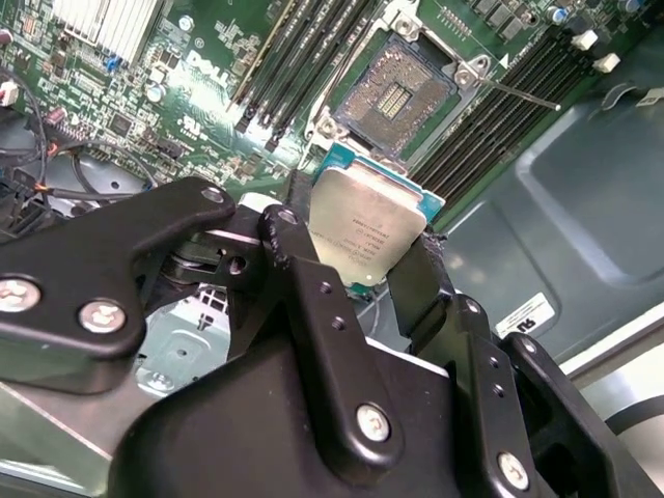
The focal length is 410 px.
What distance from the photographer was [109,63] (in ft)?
0.78

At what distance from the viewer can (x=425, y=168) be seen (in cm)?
27.4

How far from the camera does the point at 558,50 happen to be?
0.23 m

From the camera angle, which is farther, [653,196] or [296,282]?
[653,196]

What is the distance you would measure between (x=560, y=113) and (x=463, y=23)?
86 millimetres

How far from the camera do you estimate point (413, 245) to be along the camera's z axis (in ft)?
0.50

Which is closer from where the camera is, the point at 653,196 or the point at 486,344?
the point at 486,344

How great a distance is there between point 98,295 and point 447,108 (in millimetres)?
237

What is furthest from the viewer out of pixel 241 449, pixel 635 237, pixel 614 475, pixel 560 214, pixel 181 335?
pixel 181 335

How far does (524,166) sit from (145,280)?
0.25 meters

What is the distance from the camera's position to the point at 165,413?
2.19 inches

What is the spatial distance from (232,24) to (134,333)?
0.22 m

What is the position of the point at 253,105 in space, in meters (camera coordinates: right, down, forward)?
(-0.047, -0.086, 0.250)

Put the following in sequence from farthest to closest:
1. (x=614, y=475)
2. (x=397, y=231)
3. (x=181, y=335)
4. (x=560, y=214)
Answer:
(x=181, y=335) > (x=560, y=214) > (x=397, y=231) > (x=614, y=475)

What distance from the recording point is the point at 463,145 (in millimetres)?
265

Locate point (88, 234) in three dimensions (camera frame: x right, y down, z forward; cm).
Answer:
(-4.3, -0.2, 7.2)

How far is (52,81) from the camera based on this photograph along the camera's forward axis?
24.4 centimetres

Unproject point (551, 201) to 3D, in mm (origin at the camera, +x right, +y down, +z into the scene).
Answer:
(126, -26, 232)

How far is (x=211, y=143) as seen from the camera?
0.27m

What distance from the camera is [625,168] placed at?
0.20m

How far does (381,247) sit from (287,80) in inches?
5.52

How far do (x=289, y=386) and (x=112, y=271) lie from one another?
0.116 feet

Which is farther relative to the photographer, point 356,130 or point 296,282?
point 356,130
